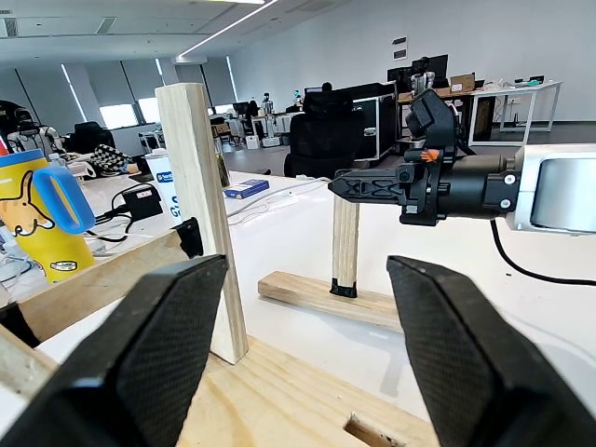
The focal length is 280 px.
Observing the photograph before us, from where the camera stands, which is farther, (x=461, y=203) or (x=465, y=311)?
(x=461, y=203)

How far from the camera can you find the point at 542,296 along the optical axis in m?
0.289

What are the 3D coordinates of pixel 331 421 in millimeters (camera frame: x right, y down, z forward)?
(18, 116, 184)

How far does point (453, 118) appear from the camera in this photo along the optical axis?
20.8 centimetres

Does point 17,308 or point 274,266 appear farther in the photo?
point 274,266

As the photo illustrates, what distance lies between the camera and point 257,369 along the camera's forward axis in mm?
227

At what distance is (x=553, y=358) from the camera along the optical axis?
0.737 feet

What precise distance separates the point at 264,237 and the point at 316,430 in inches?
14.43

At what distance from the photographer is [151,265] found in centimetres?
18.5

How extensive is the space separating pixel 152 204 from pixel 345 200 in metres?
0.638

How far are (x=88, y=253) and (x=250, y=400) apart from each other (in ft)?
1.372

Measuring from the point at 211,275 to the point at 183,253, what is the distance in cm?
13.1

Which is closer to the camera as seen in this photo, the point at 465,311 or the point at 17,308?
the point at 465,311

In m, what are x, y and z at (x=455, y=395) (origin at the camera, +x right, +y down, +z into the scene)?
(0.032, 0.032, 0.060)

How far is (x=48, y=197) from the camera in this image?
39.2 cm

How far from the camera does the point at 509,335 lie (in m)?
0.054

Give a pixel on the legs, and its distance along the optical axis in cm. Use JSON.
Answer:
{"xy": [206, 214], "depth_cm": 20.3}

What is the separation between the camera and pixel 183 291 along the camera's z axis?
69mm
